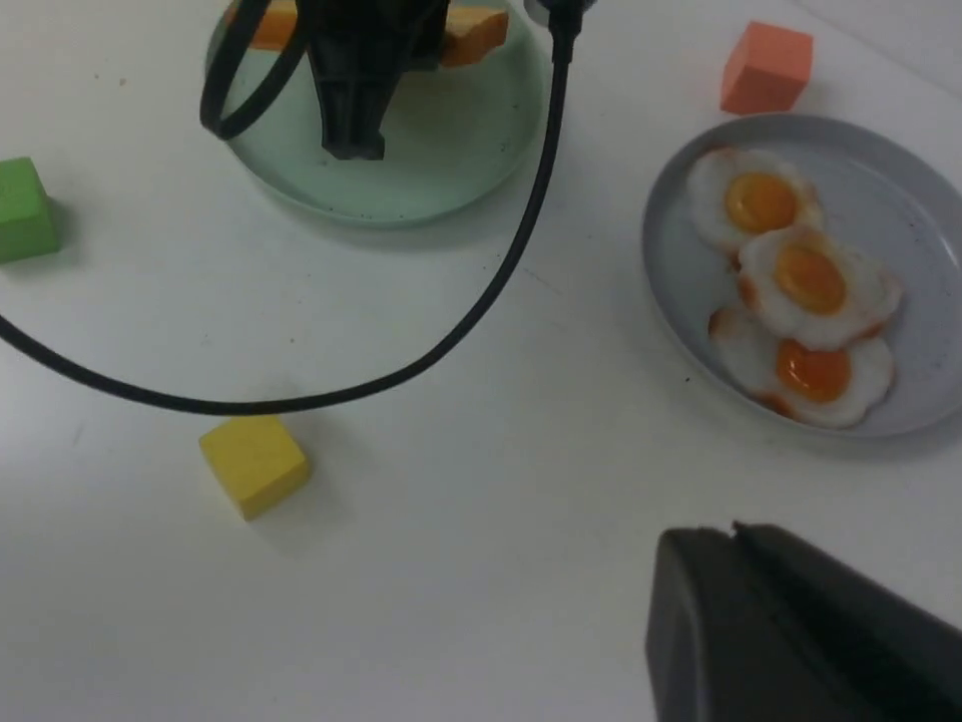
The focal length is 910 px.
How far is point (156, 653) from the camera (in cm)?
39.5
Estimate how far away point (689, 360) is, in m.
0.454
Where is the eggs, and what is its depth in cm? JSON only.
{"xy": [805, 280], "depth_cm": 45.7}
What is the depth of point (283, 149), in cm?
49.3
